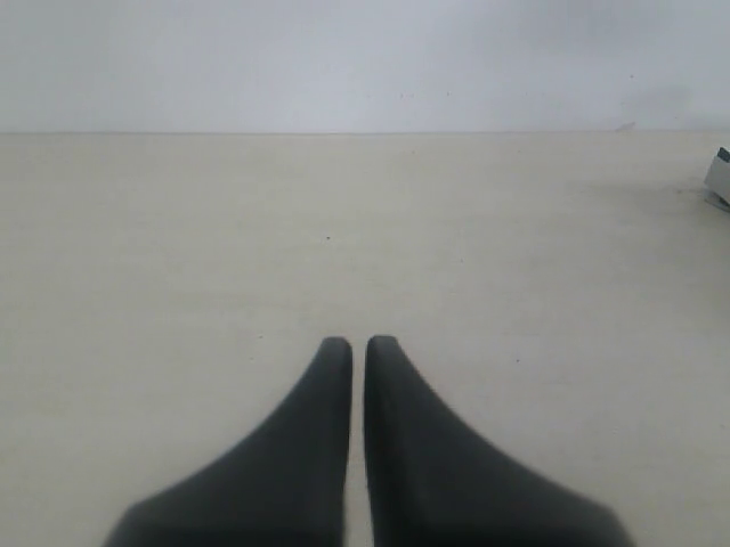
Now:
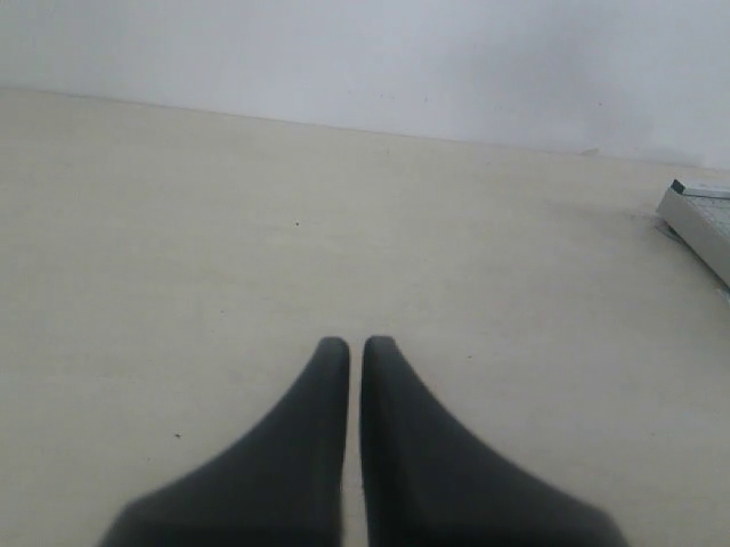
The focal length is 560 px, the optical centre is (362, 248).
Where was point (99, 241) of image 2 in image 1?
[134, 270]
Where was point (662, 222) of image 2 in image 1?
[711, 194]
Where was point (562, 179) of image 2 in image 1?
[599, 159]
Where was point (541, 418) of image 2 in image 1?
[593, 419]
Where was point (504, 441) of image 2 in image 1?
[555, 446]
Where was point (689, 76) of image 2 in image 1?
[726, 37]
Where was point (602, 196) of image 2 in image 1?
[643, 173]
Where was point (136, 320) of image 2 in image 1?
[173, 348]
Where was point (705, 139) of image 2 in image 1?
out of view
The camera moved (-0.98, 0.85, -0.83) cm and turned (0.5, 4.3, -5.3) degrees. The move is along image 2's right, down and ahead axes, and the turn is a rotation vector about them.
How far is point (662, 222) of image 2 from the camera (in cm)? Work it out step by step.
Match in image 1: (711, 194)
Lens distortion: small
With the camera's turn undone = (711, 194) rotated by (-0.5, -4.3, 5.3) degrees = (658, 230)
Shift in y = 230 - 222 = 8 px, too small to triangulate
Depth by eye ≈ 59.0 cm
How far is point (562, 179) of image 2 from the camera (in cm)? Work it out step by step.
Match in image 1: (599, 159)
Lens distortion: small
With the camera's turn undone = (599, 159) rotated by (-0.5, -4.3, 5.3) degrees = (557, 186)
Shift in y = 186 - 179 = 7 px, too small to triangulate
Depth by eye ≈ 65.3 cm
